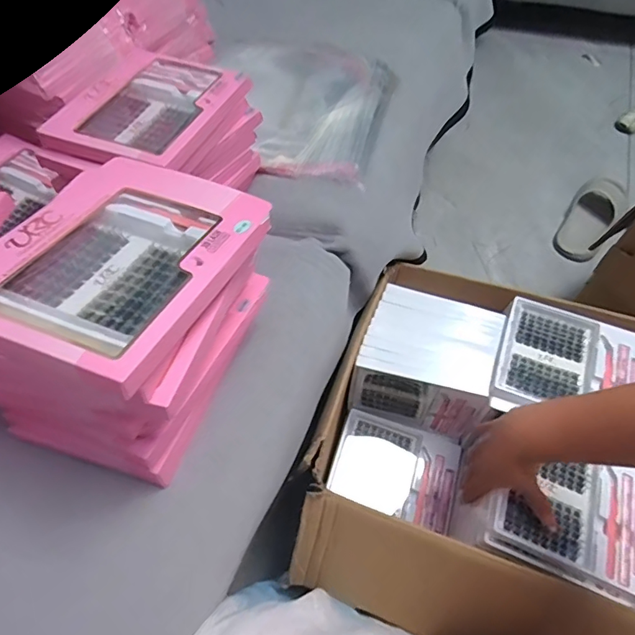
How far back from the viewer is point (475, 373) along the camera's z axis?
2.121 feet

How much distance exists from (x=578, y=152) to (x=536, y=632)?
1.322 m

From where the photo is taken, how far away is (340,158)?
2.202ft

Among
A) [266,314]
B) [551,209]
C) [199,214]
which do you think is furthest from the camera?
[551,209]

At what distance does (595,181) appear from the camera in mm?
1329

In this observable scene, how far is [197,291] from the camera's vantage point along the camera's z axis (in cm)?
34.8

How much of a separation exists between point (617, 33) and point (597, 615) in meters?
1.997

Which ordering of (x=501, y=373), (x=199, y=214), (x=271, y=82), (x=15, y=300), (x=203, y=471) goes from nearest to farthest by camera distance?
(x=15, y=300), (x=199, y=214), (x=203, y=471), (x=501, y=373), (x=271, y=82)

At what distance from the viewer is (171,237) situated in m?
0.392

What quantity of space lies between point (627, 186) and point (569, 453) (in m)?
1.139

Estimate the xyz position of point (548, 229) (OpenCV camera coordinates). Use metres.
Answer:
(0.573, -0.218, 1.218)

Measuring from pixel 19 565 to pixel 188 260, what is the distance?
1.006ft

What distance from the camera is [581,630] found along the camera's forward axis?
0.513 m

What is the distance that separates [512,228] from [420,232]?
248 millimetres

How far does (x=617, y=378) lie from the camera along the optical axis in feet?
2.050

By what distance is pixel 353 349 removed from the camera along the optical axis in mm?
663

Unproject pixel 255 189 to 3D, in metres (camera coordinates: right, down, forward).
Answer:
(-0.085, -0.176, 0.671)

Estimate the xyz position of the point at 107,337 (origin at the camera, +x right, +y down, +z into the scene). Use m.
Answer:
(-0.132, 0.012, 0.308)

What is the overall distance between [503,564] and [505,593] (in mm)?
47

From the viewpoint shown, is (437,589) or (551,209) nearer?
(437,589)

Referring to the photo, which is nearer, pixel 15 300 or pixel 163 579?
pixel 15 300

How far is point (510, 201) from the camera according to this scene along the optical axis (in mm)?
1315

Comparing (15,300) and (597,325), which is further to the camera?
(597,325)
